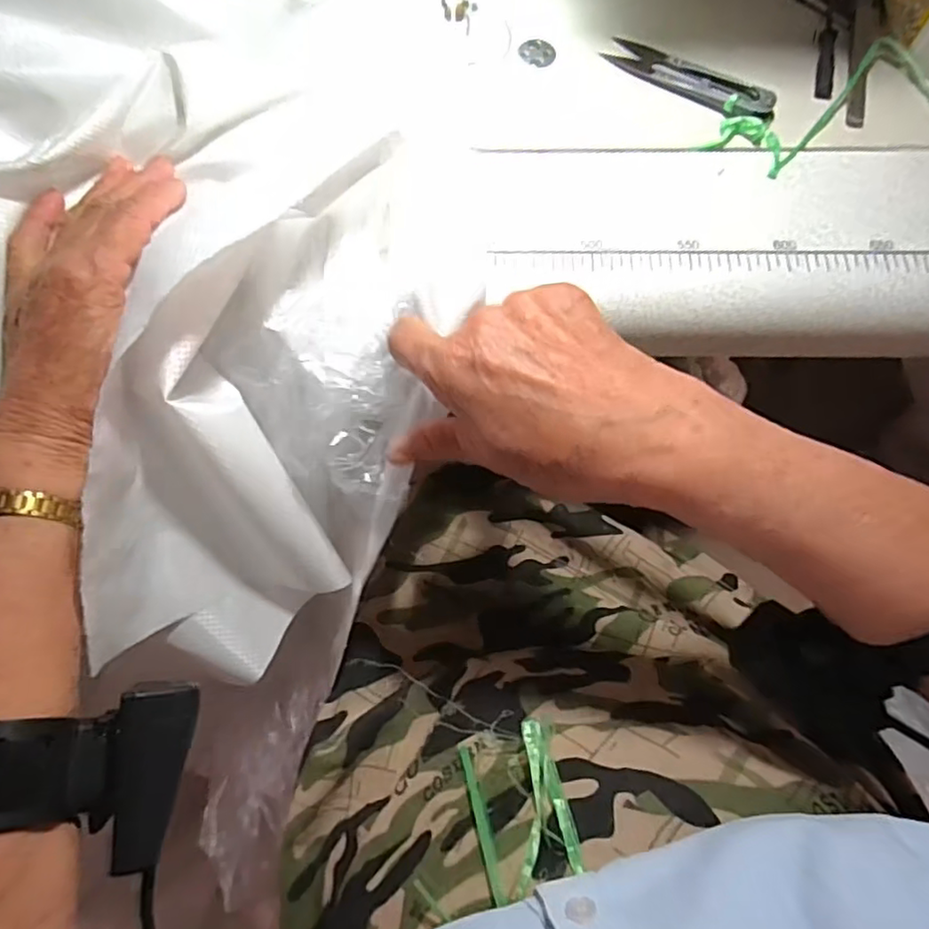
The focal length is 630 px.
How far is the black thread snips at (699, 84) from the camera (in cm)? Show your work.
Opposite edges: (601, 53), (773, 114)
Actual span ~ 10.3 cm
Span in pixels = sqrt((773 - 601)**2 + (114 - 53)**2) = 182 px
Depth = focal length * actual span / span in pixels = 630 * 10.3 / 182 = 35.7 cm
